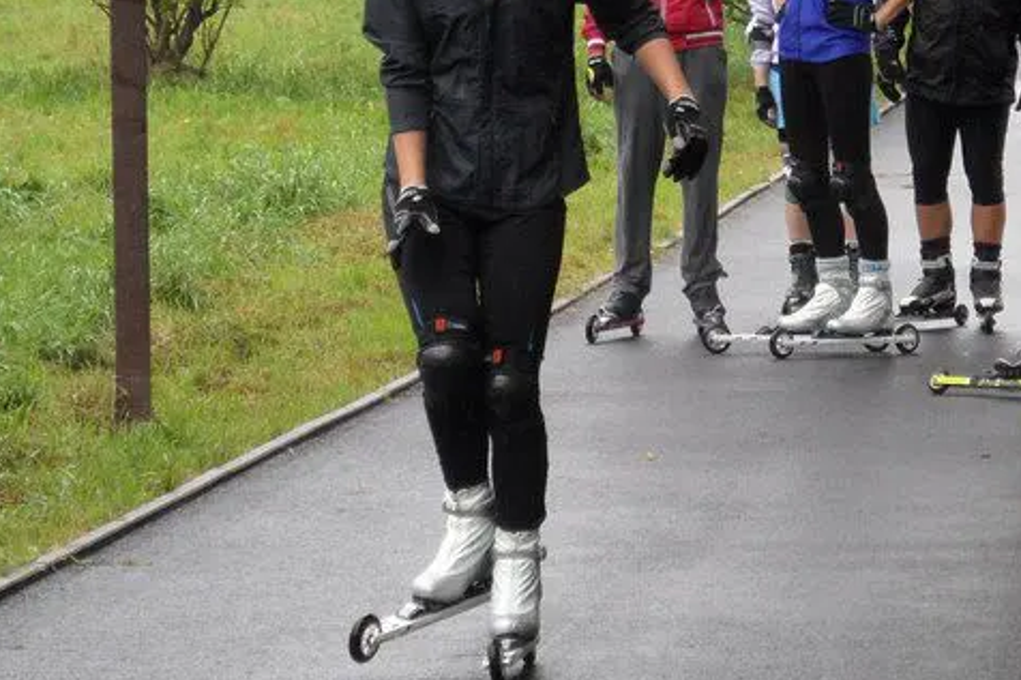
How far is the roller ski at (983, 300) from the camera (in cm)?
1253.9
